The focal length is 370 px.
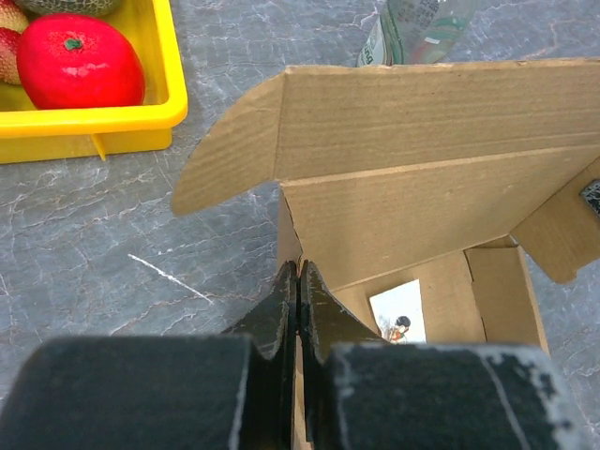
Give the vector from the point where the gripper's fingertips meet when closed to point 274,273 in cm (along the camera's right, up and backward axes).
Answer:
(-2.2, -1.7, -13.5)

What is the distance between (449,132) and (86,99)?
22.4 centimetres

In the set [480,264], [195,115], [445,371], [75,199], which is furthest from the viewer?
[195,115]

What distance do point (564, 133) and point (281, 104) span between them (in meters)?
0.13

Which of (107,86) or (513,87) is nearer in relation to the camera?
(513,87)

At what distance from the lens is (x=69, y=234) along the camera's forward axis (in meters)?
0.26

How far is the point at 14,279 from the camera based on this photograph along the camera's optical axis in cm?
23.8

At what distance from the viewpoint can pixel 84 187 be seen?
270 millimetres

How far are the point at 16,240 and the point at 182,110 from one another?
0.470ft

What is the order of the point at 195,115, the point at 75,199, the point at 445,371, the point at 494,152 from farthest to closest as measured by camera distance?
1. the point at 195,115
2. the point at 75,199
3. the point at 494,152
4. the point at 445,371

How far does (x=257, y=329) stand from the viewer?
8.3 centimetres

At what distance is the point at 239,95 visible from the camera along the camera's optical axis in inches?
13.10

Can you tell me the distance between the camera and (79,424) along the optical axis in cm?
3.0

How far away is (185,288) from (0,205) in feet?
0.45

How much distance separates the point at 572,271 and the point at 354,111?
181 mm

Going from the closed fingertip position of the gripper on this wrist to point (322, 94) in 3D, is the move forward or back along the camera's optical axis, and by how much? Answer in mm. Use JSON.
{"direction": "back", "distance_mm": 49}

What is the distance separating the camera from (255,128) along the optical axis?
0.10m

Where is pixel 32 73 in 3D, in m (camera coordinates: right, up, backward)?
(-0.170, 0.095, -0.226)

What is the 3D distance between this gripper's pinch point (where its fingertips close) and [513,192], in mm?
120

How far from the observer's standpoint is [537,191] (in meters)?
0.19

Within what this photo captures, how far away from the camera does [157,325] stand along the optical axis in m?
0.25

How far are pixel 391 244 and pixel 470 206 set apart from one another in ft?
0.14

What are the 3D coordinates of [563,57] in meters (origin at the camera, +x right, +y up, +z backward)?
(0.346, 0.225, -0.488)

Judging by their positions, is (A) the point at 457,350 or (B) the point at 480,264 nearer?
(A) the point at 457,350

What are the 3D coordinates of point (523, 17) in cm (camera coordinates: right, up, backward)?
(29.7, 28.4, -49.6)

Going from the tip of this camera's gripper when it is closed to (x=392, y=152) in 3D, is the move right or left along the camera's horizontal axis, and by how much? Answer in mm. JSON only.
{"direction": "right", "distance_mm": 33}

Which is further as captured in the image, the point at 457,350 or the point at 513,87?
the point at 513,87
